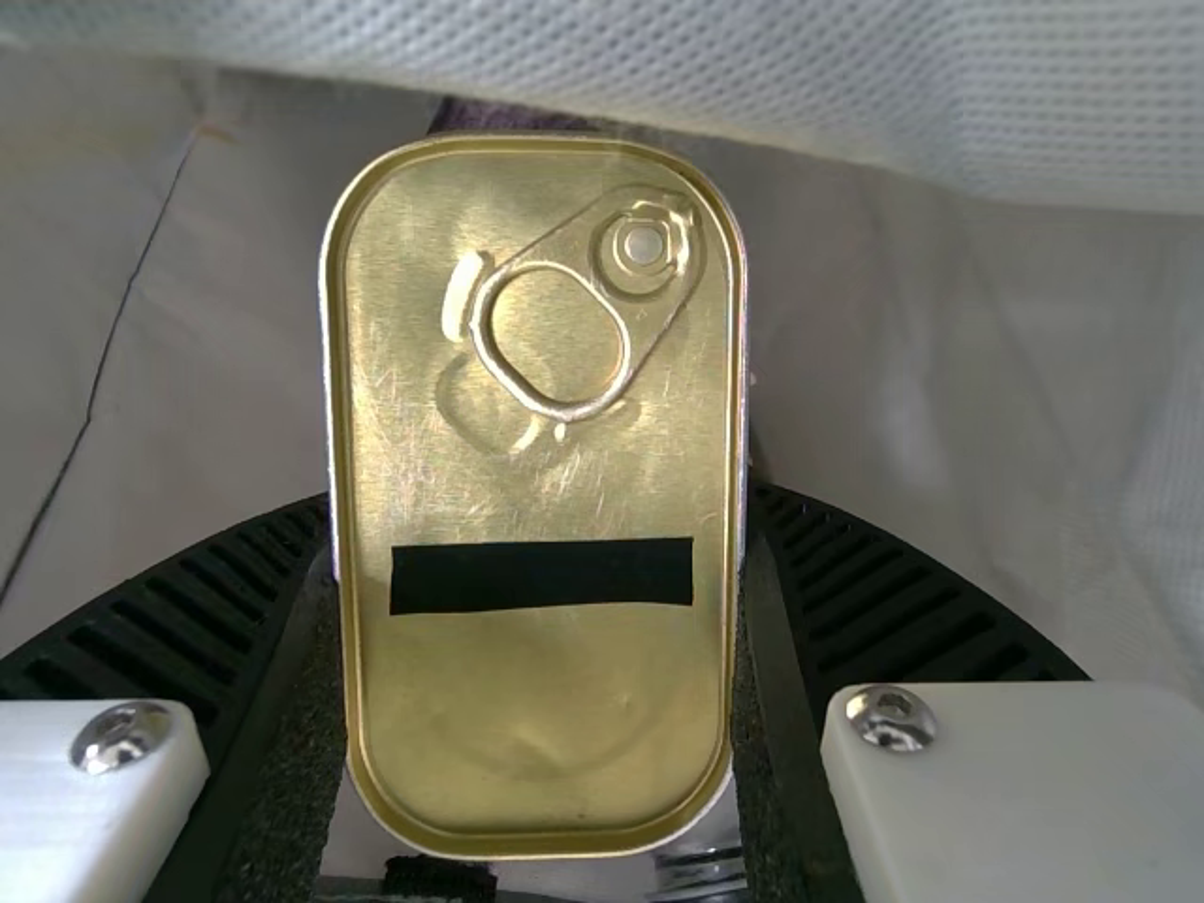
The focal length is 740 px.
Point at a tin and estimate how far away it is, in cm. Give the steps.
Location: (533, 292)
Edges: (533, 136), (533, 856)
Size in the image = 856 - 136 = 720 px
Real size ~ 9.6 cm
Depth = focal length * real size / size in the image = 740 * 9.6 / 720 = 9.9 cm
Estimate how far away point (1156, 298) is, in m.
0.265
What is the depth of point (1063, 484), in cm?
23.9
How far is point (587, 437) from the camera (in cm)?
9.7
